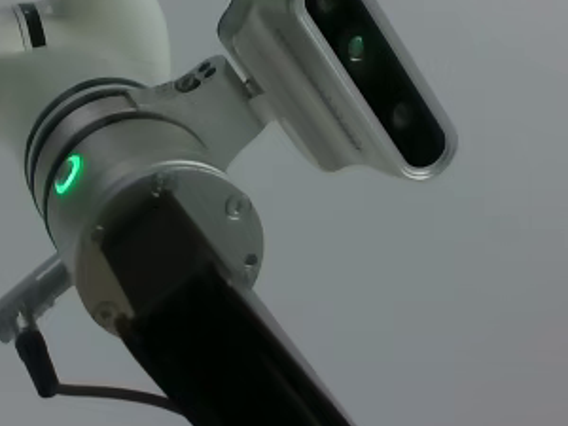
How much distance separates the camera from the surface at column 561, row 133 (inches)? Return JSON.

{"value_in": 31.6}

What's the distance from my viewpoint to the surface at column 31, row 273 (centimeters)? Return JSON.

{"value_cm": 73.5}

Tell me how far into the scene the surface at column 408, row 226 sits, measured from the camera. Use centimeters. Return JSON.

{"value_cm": 78.6}

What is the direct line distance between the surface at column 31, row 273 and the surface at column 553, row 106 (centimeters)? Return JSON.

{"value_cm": 37.1}

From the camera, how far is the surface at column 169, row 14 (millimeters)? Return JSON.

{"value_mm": 725}

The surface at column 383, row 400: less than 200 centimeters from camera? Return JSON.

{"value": true}

